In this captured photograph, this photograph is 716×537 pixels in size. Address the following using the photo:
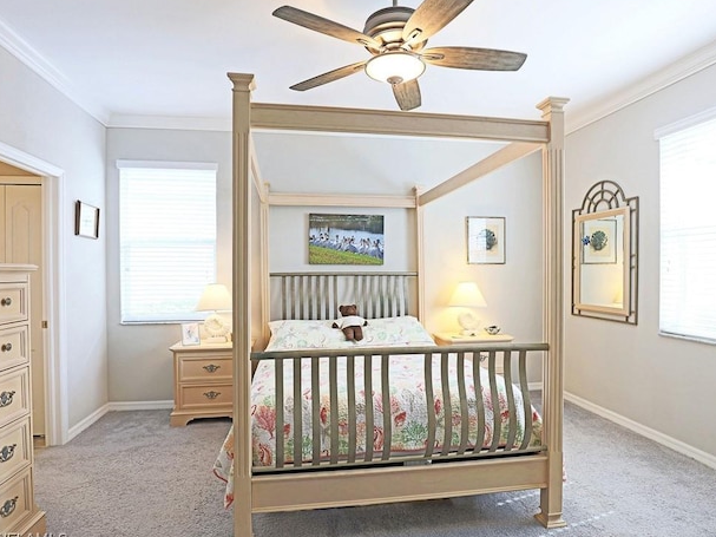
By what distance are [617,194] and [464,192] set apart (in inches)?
56.0

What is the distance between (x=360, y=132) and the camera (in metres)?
2.08

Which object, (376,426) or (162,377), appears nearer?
(376,426)

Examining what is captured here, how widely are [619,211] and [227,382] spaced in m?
3.60

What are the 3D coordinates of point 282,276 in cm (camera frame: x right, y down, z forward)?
(-73, 8, 424)

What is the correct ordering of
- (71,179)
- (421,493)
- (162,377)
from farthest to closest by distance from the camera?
(162,377) → (71,179) → (421,493)

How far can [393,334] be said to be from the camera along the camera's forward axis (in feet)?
12.6

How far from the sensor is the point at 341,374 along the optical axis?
9.17ft

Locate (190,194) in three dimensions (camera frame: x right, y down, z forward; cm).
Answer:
(-160, -71, 417)

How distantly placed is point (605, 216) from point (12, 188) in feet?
15.6

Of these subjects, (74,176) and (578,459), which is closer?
(578,459)

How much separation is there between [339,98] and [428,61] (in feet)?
5.37

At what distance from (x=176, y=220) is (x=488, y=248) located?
3160mm

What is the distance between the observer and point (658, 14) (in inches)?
97.8

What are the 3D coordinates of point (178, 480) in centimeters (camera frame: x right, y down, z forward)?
(-110, 131, 267)

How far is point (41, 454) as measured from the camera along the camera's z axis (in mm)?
3052

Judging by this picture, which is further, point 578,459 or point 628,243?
point 628,243

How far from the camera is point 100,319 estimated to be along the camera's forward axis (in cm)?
392

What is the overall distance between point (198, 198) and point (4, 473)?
2784mm

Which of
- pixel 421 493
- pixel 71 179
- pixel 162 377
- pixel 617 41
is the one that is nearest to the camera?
pixel 421 493

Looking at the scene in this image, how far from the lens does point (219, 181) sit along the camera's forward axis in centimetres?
420

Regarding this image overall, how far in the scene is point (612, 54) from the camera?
9.66 ft

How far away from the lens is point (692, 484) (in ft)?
8.54
